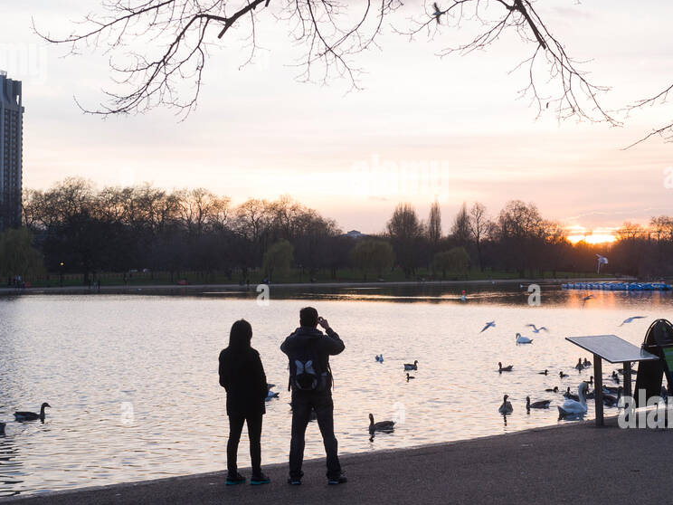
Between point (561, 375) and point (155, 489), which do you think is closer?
point (155, 489)

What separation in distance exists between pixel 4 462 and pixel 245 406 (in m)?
6.92

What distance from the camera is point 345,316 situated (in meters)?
58.5

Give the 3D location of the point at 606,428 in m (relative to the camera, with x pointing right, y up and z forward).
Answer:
(3.77, -2.46, 13.02)

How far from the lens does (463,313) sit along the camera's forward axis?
209ft

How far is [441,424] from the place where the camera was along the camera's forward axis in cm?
1837

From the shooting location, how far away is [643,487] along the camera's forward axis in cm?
867

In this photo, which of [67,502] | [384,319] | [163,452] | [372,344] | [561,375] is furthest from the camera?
[384,319]

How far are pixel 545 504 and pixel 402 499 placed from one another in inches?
52.0

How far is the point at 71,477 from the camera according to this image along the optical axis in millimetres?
13960

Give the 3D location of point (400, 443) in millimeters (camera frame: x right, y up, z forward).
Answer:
(1083, -3202, 15957)

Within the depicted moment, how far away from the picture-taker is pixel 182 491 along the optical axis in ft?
31.5

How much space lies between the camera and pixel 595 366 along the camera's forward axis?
12610 millimetres

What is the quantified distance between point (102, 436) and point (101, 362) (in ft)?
47.9

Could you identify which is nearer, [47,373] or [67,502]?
[67,502]

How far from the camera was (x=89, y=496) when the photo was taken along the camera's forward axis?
9.48m

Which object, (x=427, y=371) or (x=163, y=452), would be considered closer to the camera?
(x=163, y=452)

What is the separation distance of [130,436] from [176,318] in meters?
39.4

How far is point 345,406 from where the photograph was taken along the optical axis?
2124 cm

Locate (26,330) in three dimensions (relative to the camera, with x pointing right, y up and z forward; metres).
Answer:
(-14.69, -3.69, 46.12)

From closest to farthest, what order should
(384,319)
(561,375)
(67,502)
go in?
(67,502) < (561,375) < (384,319)

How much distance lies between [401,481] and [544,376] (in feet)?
61.3

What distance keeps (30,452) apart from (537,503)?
34.7 feet
